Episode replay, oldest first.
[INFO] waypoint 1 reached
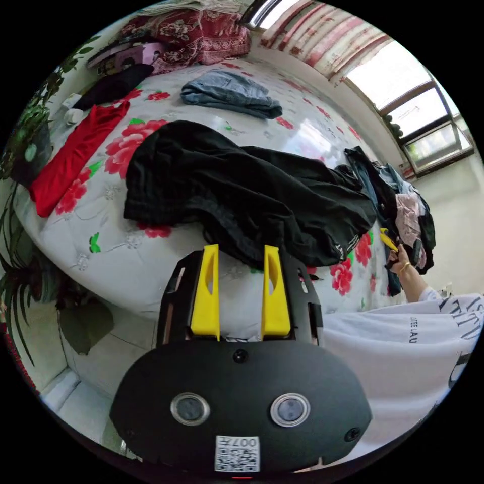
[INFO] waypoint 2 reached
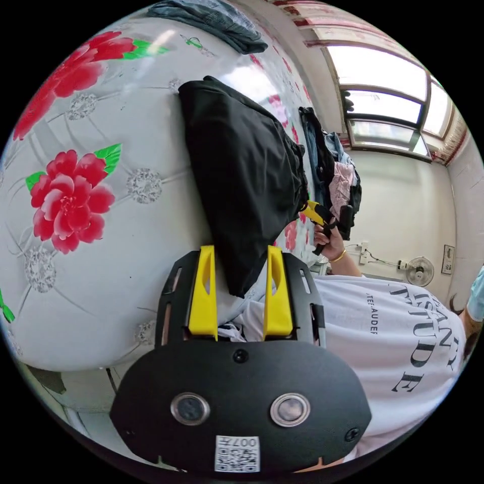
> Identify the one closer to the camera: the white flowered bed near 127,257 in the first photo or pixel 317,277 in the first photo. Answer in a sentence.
Of the white flowered bed near 127,257 in the first photo and pixel 317,277 in the first photo, the lower depth value goes to the white flowered bed near 127,257 in the first photo.
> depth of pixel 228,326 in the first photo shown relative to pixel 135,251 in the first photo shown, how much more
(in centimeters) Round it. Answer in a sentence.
The depth of pixel 228,326 in the first photo shown minus the depth of pixel 135,251 in the first photo shown comes out to 3 centimeters.
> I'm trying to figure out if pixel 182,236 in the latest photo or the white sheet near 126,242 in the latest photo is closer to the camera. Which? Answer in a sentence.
Between pixel 182,236 in the latest photo and the white sheet near 126,242 in the latest photo, the lens is nearest to the white sheet near 126,242 in the latest photo.
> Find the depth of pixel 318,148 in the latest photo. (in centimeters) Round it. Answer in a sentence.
The estimated depth of pixel 318,148 in the latest photo from the camera is 59 centimeters.
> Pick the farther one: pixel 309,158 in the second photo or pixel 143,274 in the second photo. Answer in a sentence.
Comparing pixel 309,158 in the second photo with pixel 143,274 in the second photo, the object at greater depth is pixel 309,158 in the second photo.
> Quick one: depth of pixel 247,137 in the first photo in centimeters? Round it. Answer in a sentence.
The distance between the lens and pixel 247,137 in the first photo is 30 centimeters.
